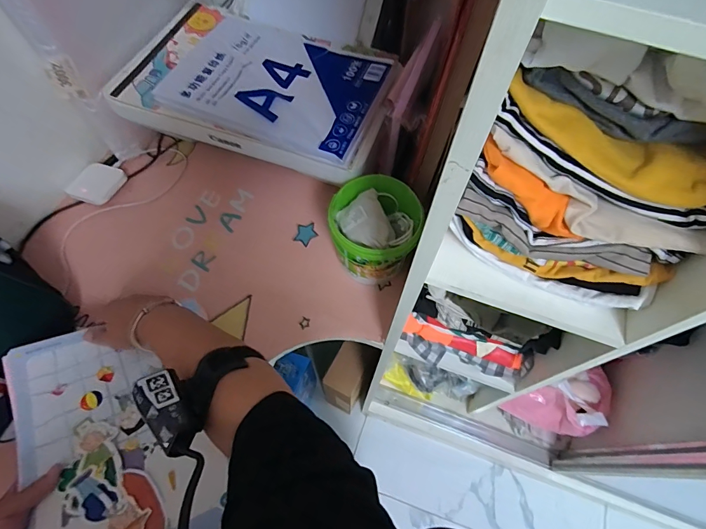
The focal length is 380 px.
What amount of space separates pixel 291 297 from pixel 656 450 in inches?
33.80

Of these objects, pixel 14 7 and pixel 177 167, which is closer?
pixel 14 7

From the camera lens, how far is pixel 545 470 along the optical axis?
3.658 ft

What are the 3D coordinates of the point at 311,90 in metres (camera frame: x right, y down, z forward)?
(-0.061, -0.261, 0.578)

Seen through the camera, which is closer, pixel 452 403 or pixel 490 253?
pixel 490 253

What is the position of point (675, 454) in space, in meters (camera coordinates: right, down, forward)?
(0.660, 0.390, 0.747)

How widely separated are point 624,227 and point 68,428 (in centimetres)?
68.6

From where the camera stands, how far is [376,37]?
2.326 ft

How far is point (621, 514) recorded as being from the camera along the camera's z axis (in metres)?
1.195

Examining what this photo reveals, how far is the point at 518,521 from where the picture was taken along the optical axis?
1.152 metres

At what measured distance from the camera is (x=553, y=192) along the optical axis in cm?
44.3

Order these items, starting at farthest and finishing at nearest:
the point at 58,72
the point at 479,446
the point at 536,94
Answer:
1. the point at 479,446
2. the point at 58,72
3. the point at 536,94

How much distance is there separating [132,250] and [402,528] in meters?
1.133

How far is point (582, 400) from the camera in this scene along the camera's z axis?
3.185ft

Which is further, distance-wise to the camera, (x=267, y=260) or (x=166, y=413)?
(x=267, y=260)

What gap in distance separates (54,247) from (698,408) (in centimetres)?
127.3

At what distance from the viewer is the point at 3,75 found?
51.8cm

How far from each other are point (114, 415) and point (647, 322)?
681 millimetres

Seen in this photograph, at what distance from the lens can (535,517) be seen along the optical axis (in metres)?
1.155

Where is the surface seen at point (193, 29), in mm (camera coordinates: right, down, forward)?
(-275, -406, 675)

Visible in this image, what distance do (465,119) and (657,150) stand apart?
1.222 ft

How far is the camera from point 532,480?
46.68 inches

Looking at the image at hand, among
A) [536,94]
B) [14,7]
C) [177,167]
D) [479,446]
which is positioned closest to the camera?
[536,94]
